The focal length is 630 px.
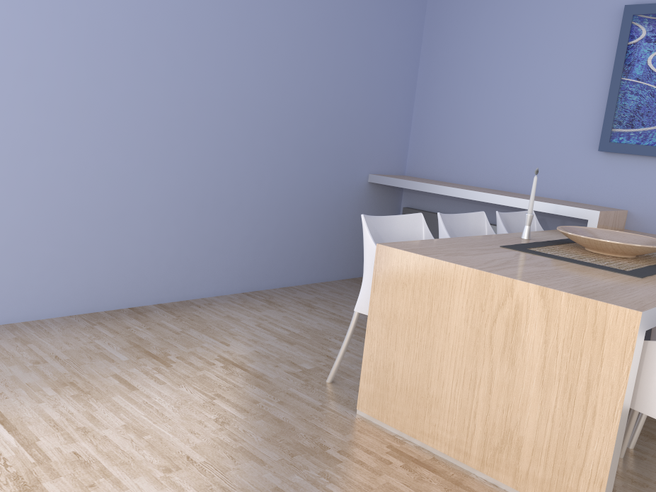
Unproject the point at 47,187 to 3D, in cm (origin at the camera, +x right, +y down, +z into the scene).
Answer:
(-142, -29, 321)

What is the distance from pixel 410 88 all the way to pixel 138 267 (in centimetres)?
266

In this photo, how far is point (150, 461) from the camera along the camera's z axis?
2070mm

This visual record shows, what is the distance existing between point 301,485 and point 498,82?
3.53m

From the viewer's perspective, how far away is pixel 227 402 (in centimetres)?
257

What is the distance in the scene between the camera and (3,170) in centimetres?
305

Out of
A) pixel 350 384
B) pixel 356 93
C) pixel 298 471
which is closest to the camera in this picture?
pixel 298 471

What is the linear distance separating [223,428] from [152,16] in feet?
7.47

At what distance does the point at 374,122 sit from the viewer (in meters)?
4.86

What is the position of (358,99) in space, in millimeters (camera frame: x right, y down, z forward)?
(227, -1090, 4685)

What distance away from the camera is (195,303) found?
12.8 ft

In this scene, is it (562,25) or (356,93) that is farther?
(356,93)

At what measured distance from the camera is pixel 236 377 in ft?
9.28

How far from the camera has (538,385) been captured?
201 centimetres

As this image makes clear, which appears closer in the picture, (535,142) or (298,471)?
(298,471)

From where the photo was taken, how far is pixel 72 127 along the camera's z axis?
3.24 metres

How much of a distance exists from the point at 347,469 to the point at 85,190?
211cm

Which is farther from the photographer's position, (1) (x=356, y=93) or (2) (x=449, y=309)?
(1) (x=356, y=93)

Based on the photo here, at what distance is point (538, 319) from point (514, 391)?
0.27m

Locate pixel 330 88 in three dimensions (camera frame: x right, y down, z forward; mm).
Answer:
(21, -1118, 4464)

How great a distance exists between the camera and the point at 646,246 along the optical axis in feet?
8.59

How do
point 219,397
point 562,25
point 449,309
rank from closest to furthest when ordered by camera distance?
point 449,309
point 219,397
point 562,25

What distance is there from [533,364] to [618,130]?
2537 millimetres
